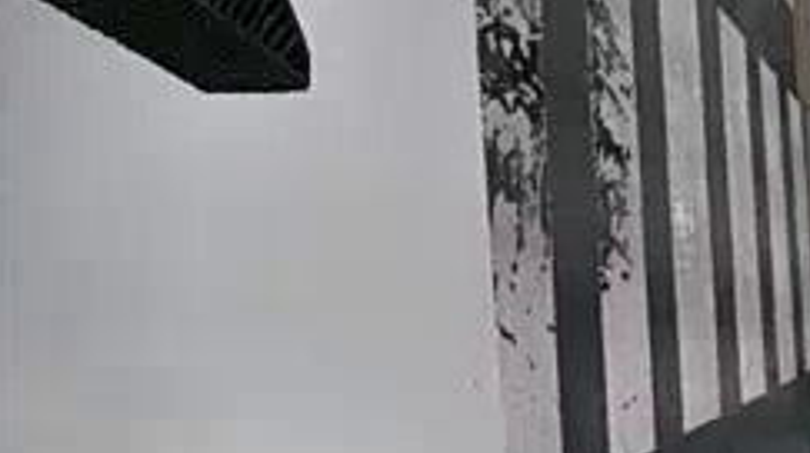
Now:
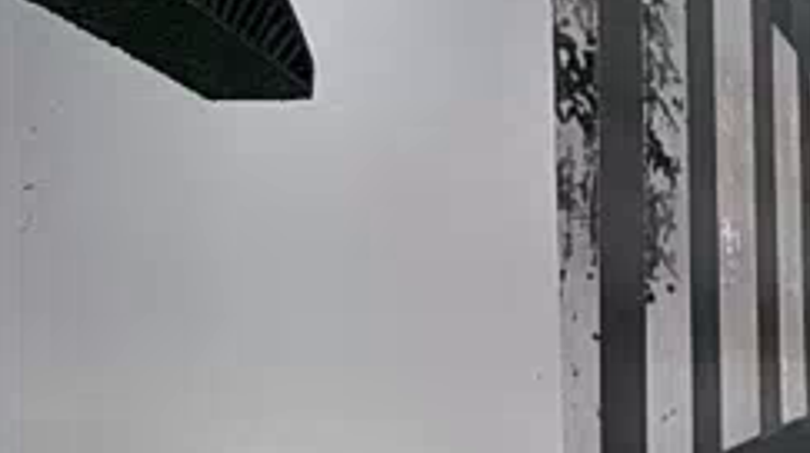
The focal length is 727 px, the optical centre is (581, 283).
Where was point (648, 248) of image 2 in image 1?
[601, 236]
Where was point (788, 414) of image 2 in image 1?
[747, 394]
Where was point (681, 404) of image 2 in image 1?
[641, 390]
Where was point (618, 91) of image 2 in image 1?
[563, 80]
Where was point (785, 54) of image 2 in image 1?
[731, 37]
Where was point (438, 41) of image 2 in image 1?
[351, 50]
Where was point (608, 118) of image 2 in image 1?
[554, 107]
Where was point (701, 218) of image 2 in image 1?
[654, 203]
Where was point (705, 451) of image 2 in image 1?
[666, 435]
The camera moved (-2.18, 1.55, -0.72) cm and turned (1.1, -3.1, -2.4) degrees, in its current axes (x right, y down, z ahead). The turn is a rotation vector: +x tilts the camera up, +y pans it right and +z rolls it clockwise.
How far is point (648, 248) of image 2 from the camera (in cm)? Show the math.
Match in image 1: (601, 236)
Lens distortion: small
With the camera's turn undone = (601, 236) rotated by (-1.1, 3.1, 2.4) degrees = (642, 252)
Parallax in x = 642 - 648 = -6 px, too small to triangulate
Depth ~ 253.1 cm
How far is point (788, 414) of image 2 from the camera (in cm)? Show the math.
Match in image 1: (747, 394)
Lens distortion: small
With the camera's turn undone = (747, 394) rotated by (-1.1, 3.1, 2.4) degrees = (784, 418)
Parallax in x = 784 - 788 = -4 px, too small to triangulate
Depth ~ 402.5 cm
